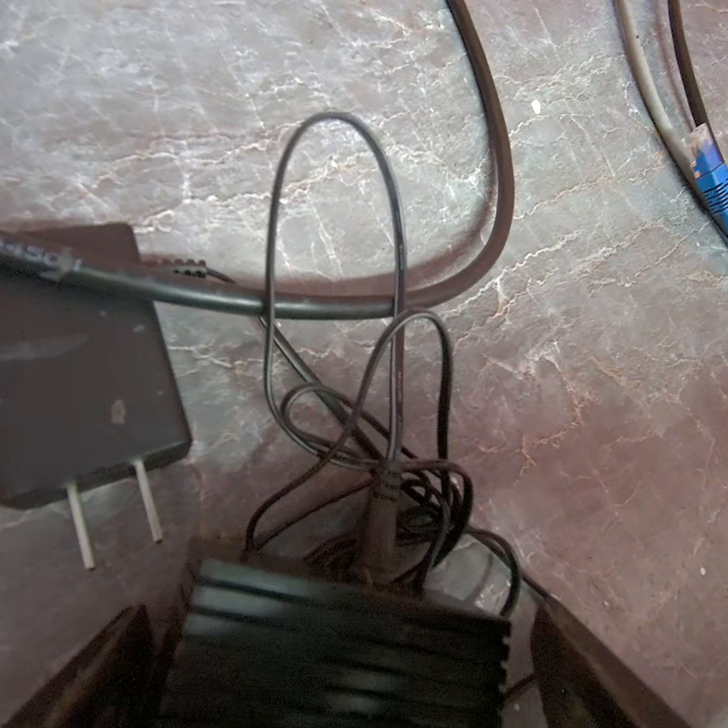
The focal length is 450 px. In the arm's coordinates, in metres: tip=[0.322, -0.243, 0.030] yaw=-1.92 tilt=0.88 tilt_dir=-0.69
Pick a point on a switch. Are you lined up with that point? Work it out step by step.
Switch: pixel (331, 665)
Spot straight below the gripper: (338, 631)
Error right in the image: about -0.008 m
Error up in the image: about -0.003 m
Image right, in the arm's axes = (cos(yaw), sin(yaw)) = (cos(-1.92), sin(-1.92)) = (-0.342, -0.940)
Image up, in the arm's axes = (-sin(yaw), cos(yaw)) = (0.940, -0.342)
Move = error right * image right + error up * image up = -0.008 * (-0.342, -0.940) + (-0.003) * (0.940, -0.342) = (0.000, 0.009) m
Goal = tip + move = (0.322, -0.243) + (0.000, 0.009) = (0.322, -0.234) m
Distance to move = sqrt(0.000^2 + 0.009^2) = 0.009 m
Lined up (within 0.02 m)? 0.009 < 0.02, so yes
